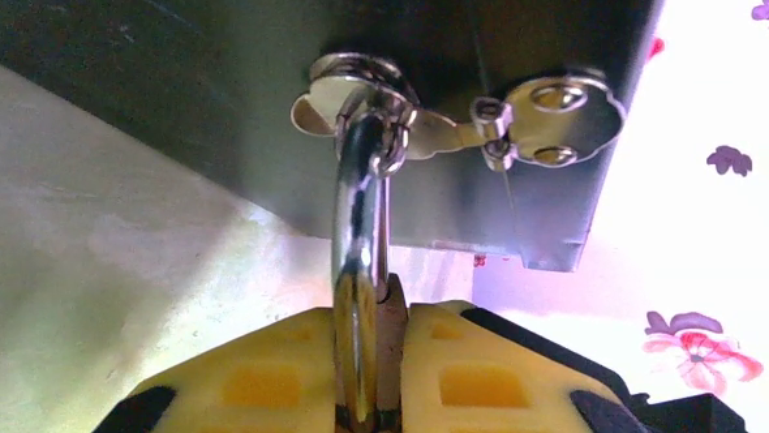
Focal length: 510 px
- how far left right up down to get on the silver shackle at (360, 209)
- 0.1 centimetres left, then 3.3 centimetres up
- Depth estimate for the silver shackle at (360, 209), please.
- about 6.6 centimetres
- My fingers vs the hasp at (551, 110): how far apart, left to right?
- 2.4 centimetres right
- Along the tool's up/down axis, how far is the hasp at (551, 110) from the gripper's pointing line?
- 4.3 centimetres up
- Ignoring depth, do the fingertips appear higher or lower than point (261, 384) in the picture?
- higher
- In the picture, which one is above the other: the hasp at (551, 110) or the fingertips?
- the hasp at (551, 110)
